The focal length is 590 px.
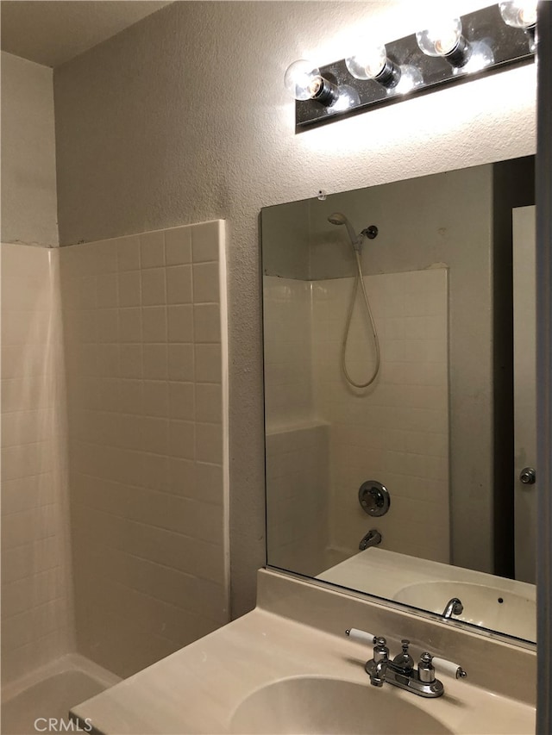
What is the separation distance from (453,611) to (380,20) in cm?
121

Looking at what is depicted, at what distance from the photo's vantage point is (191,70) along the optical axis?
5.24 feet

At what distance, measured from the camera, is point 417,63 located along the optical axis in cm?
118

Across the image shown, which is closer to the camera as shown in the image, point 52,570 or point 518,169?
point 518,169

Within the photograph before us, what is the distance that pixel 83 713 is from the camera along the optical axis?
3.48 feet

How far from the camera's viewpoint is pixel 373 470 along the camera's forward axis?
4.28ft

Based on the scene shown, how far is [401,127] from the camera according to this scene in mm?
1229

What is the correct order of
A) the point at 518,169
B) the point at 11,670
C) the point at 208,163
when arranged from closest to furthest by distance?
the point at 518,169, the point at 208,163, the point at 11,670

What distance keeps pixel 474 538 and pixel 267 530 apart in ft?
1.69

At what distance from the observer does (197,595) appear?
162 cm

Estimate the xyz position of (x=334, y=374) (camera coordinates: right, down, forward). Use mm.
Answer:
(133, 16, 1358)

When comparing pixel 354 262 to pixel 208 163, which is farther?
pixel 208 163

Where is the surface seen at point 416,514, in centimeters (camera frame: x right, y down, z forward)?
(29, 31, 124)

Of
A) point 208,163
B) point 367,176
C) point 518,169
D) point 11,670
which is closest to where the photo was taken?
point 518,169

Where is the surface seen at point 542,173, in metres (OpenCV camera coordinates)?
(0.14, -0.10, 0.31)

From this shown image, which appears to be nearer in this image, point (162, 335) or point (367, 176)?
point (367, 176)

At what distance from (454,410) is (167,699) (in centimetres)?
77

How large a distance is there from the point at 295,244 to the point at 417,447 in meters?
0.55

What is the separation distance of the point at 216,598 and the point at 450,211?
1.13 m

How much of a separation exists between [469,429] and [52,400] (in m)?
1.41

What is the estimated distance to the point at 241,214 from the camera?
1.50 metres

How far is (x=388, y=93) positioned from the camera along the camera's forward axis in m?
1.22

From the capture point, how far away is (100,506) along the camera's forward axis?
75.2 inches
